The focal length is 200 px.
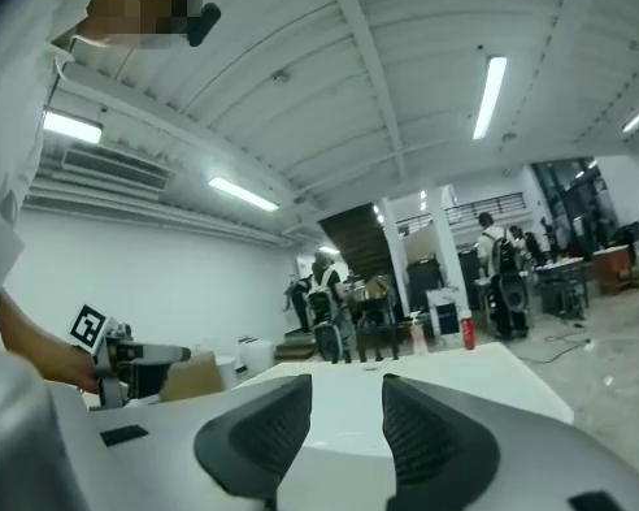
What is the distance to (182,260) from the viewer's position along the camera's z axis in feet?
9.535

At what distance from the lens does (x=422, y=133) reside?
2247 mm

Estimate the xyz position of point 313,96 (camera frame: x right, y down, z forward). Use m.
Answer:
(-0.097, -1.583, 1.716)

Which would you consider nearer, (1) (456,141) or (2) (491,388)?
(2) (491,388)

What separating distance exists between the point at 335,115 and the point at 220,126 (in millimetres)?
1243

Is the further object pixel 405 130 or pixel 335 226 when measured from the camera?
pixel 335 226

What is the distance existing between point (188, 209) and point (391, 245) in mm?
3687

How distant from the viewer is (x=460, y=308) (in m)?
2.178

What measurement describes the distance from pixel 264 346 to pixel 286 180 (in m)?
2.716

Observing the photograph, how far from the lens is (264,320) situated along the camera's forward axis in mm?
4021

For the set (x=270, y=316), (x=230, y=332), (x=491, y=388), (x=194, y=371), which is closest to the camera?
(x=491, y=388)

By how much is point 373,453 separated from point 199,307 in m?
3.340

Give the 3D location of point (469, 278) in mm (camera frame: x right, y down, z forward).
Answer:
(2468, 341, 2672)

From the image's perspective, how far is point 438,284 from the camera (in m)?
2.889

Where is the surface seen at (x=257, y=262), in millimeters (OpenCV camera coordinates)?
(-1375, 131, 4338)

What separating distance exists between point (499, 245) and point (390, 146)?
197.4cm

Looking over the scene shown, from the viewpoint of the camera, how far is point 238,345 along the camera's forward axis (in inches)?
130.05

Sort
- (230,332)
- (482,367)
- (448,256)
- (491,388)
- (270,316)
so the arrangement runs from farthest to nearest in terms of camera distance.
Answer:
1. (270,316)
2. (230,332)
3. (448,256)
4. (482,367)
5. (491,388)

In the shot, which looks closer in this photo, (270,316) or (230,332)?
(230,332)

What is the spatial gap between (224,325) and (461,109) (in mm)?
4768

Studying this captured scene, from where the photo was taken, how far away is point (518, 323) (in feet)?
5.604

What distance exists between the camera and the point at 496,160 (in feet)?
7.861

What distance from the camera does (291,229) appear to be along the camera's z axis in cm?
417.9
